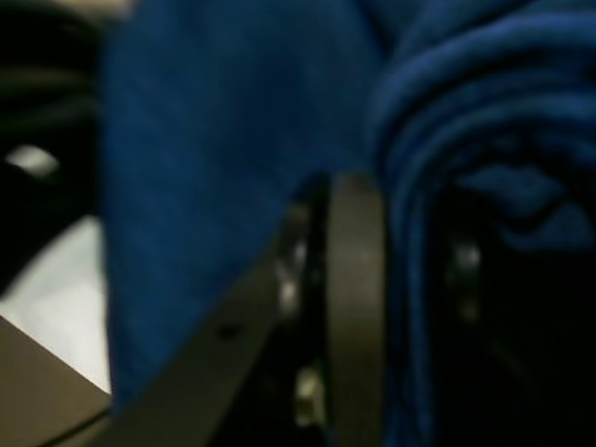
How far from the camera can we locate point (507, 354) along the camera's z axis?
7.5 centimetres

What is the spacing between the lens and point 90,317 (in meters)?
0.258

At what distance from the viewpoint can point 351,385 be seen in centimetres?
9.3

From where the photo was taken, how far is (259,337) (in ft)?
0.269
